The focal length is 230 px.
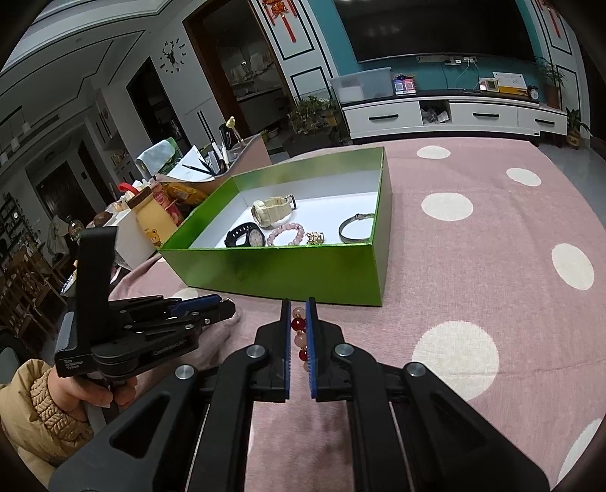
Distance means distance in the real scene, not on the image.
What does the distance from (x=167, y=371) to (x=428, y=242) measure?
1.069ft

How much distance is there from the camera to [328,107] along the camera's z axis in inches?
67.79

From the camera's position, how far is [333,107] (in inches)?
67.76

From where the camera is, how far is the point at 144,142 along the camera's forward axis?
2859 mm

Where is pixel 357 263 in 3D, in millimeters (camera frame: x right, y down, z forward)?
(42, 13, 164)

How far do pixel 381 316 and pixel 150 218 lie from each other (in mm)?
451

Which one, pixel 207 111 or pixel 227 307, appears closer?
pixel 227 307

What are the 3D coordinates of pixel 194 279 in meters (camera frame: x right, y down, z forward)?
(-0.139, 0.044, 0.285)

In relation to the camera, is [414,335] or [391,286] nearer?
[414,335]

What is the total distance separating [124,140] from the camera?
102.90 inches

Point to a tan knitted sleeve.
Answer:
(34,401)

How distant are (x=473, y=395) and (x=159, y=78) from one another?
12.123 feet

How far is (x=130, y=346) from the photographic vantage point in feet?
0.37

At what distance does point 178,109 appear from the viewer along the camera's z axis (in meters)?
2.42

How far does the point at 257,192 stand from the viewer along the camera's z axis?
0.41 meters

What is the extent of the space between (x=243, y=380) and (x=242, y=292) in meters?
0.20

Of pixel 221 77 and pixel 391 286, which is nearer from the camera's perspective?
pixel 391 286

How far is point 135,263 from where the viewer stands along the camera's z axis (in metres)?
0.44
